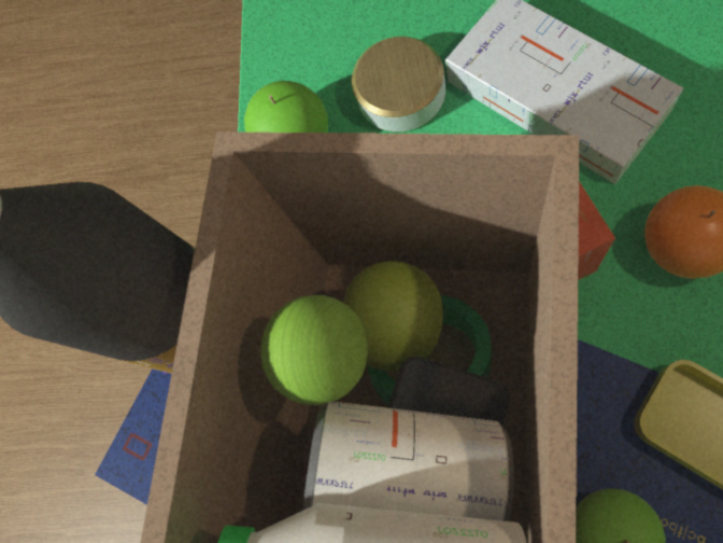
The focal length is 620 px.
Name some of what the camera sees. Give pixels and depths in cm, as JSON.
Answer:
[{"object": "tray", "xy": [721, 432], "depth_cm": 45.4}, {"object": "box", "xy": [562, 84], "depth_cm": 52.6}, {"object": "bottle", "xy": [67, 262], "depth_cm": 30.3}, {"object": "can", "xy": [399, 83], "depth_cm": 55.9}]

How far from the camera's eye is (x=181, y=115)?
4.756 feet

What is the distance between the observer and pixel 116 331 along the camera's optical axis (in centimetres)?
34.1

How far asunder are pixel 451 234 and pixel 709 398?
0.239 metres

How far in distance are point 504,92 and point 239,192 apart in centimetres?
28.3

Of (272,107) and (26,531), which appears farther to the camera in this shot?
(26,531)

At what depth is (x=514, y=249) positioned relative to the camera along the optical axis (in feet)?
1.517

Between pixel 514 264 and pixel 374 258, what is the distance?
116 mm

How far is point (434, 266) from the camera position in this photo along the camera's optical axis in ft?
1.735

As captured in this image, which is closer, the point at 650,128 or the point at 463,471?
the point at 463,471

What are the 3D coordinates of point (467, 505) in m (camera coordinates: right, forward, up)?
(0.056, 0.322, -0.123)

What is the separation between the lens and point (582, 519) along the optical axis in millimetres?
420

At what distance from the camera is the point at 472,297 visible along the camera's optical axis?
522 millimetres

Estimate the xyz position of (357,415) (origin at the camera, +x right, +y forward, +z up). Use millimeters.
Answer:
(-2, 346, -80)

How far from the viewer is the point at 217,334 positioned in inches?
13.54

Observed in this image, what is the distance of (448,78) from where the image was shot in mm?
582

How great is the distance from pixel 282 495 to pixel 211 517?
12.1 cm

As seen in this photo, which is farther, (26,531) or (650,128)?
(26,531)
